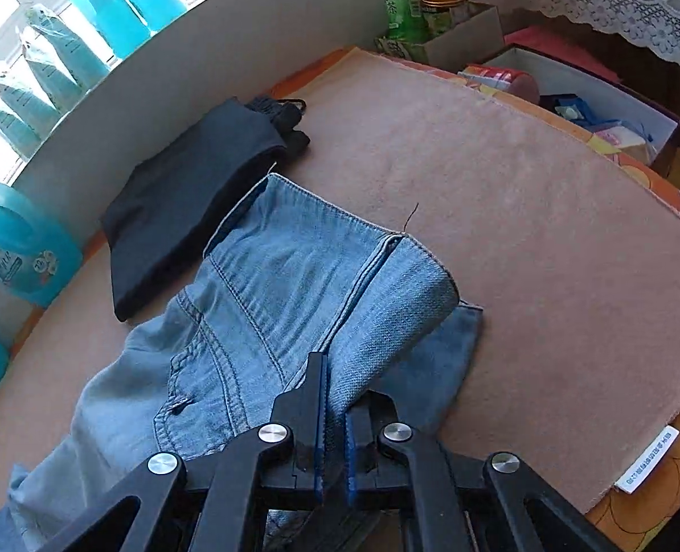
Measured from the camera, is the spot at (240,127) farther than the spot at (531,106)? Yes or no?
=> yes
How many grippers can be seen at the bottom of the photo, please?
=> There is one gripper, with two jaws.
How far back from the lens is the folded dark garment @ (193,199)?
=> 31.1 cm
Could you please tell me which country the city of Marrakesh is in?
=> Marrakesh is in Morocco.
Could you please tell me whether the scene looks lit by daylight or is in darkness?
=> Lit by daylight
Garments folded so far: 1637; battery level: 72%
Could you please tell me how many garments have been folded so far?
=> So far, 1637 garments have been folded.
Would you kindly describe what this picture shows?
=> A black two-jawed gripper is holding a piece of blue denim clothing on a pinkish-brown mat, with a folded dark garment beside it and bottles and boxes around the edges.
